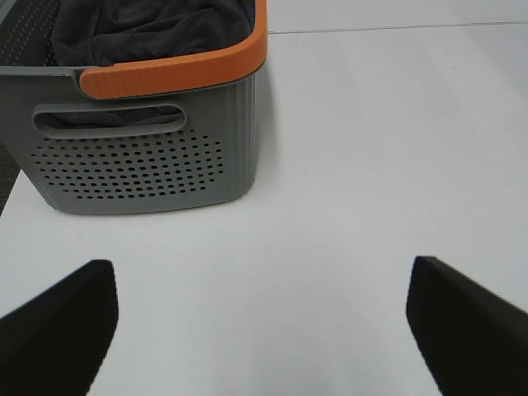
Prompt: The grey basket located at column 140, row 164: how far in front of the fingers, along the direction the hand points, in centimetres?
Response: about 25.8cm

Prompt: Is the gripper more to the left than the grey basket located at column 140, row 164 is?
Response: no

